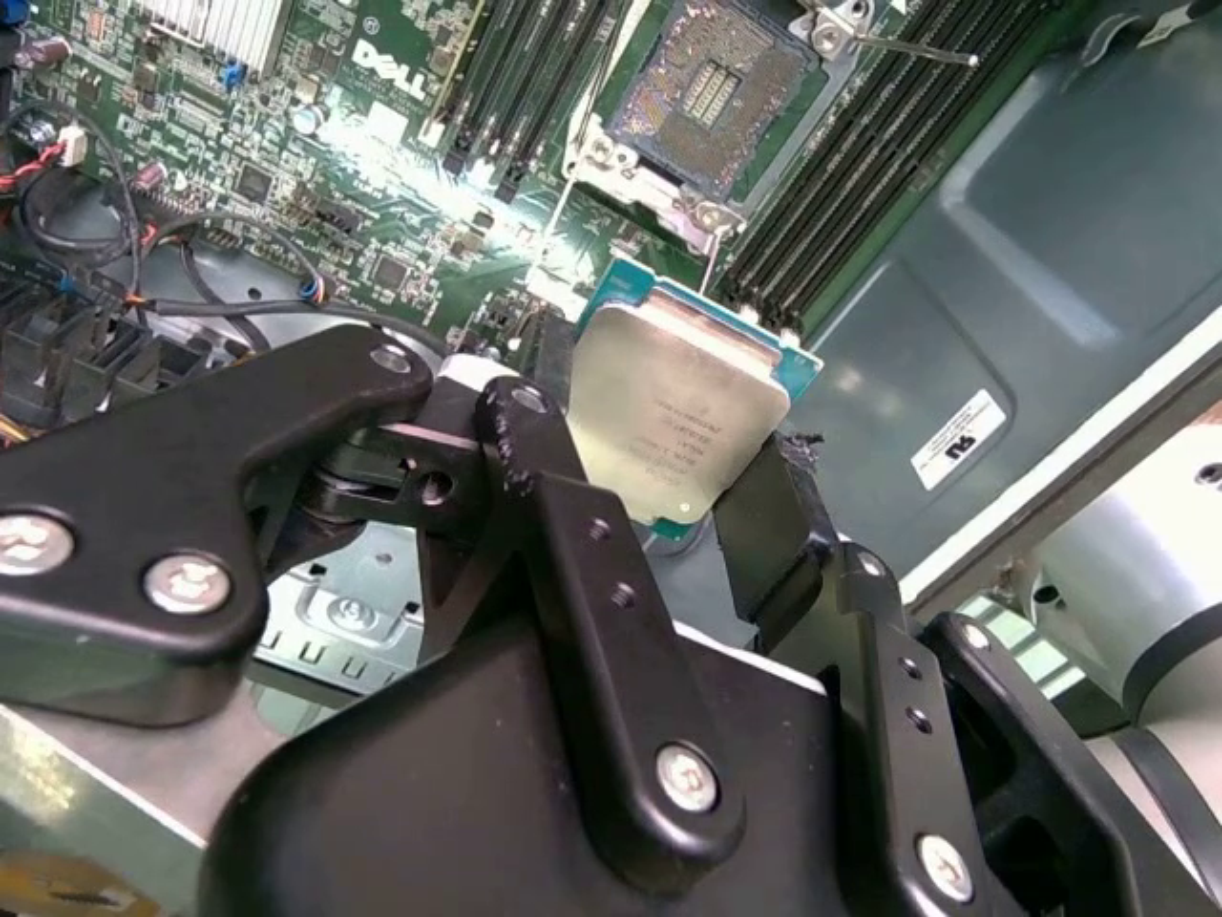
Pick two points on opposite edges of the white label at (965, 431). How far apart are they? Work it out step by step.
Actual size ≈ 3.0 cm
Endpoints: (918, 479), (995, 402)
Apparent size = √((995 − 918)² + (479 − 402)²) = 109 px
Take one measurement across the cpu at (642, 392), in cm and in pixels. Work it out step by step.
Actual size ≈ 4.2 cm
Endpoints: (571, 354), (756, 455)
Apparent size = √((756 − 571)² + (455 − 354)²) = 211 px
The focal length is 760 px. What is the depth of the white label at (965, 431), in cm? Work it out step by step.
Depth = focal length × actual size ÷ apparent size = 760 × 3.0 ÷ 109 = 20.9 cm
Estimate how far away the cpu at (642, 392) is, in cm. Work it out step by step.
Depth = focal length × actual size ÷ apparent size = 760 × 4.2 ÷ 211 = 15.1 cm
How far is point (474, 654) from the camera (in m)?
0.072
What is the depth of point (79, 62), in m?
0.260
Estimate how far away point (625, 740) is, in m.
0.062
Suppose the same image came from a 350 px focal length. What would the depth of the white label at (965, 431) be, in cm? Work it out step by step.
Depth = focal length × actual size ÷ apparent size = 350 × 3.0 ÷ 109 = 9.6 cm
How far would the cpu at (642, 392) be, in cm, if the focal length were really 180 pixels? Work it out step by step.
Depth = focal length × actual size ÷ apparent size = 180 × 4.2 ÷ 211 = 3.6 cm
